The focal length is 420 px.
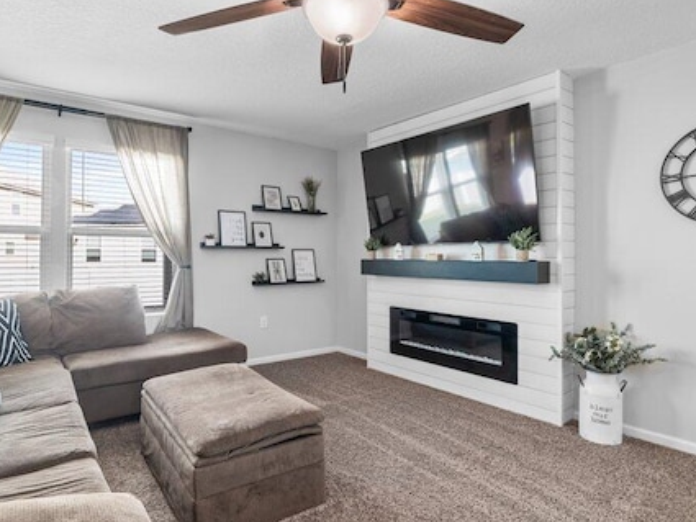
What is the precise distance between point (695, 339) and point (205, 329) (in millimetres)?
3586

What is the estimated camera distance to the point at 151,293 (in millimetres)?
3801

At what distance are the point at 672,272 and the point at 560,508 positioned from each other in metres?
1.66

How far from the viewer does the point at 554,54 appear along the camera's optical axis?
2.81 m

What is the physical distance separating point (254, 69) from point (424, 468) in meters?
2.70

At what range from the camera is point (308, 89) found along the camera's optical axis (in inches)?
126

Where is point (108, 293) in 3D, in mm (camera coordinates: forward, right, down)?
(3185, -1901, 256)

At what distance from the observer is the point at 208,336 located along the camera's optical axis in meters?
3.55

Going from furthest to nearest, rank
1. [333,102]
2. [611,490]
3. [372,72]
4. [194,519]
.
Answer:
[333,102], [372,72], [611,490], [194,519]

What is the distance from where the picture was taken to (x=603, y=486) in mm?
2288

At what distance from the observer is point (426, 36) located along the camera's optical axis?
2.48m

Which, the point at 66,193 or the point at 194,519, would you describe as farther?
the point at 66,193

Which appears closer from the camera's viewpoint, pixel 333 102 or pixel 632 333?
pixel 632 333

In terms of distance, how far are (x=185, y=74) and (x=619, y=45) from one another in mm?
2792

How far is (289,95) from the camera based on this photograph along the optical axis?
131 inches

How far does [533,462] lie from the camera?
8.26 ft

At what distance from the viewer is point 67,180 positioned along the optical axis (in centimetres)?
331

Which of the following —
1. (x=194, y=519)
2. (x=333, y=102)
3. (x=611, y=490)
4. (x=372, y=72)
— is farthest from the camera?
(x=333, y=102)

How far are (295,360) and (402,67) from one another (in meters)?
3.12

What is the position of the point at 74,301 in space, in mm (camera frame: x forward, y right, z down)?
(3027, -2079, 307)

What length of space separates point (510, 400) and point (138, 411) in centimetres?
272

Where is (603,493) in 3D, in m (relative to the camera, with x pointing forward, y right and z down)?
(2.22, 1.24, 1.14)

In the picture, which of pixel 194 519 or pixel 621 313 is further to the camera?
pixel 621 313
